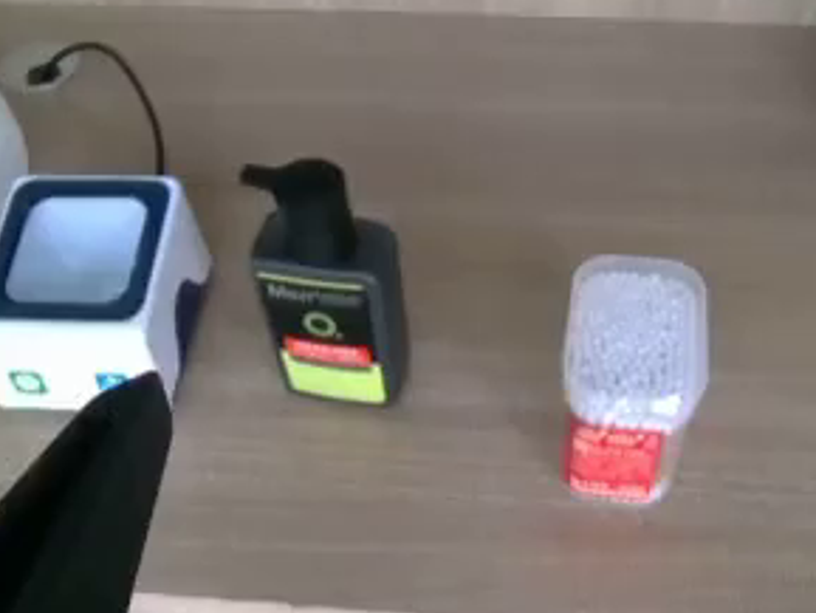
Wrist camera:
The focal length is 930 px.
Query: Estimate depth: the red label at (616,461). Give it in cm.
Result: It's roughly 41.4 cm from the lens.
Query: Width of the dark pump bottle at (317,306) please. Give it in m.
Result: I'd estimate 0.064 m.
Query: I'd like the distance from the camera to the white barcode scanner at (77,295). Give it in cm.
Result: The camera is 45.3 cm from the white barcode scanner at (77,295).
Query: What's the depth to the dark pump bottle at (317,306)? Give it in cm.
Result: Roughly 41.9 cm.
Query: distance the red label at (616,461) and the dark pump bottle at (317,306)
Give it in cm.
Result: The distance is about 15.2 cm.
